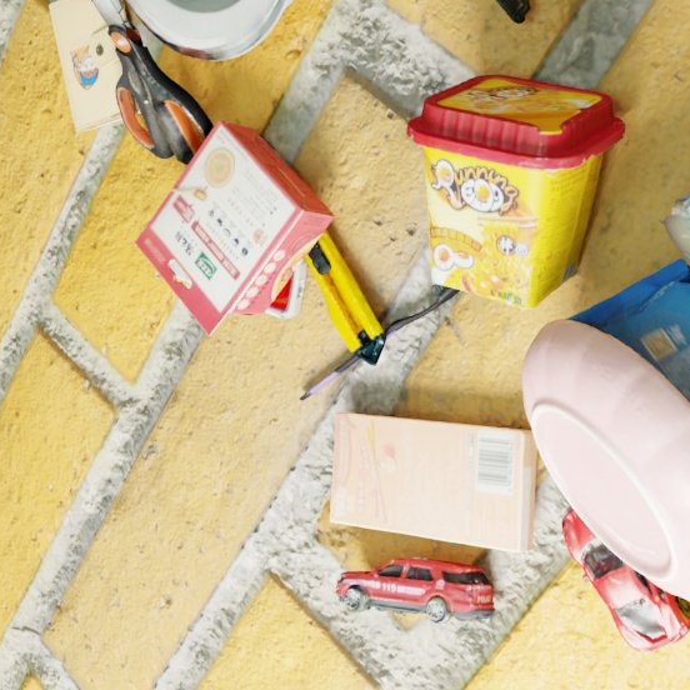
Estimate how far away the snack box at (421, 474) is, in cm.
83.3
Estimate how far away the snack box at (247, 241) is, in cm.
88.5
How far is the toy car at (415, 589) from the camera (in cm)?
84.9
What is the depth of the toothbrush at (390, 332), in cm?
86.2
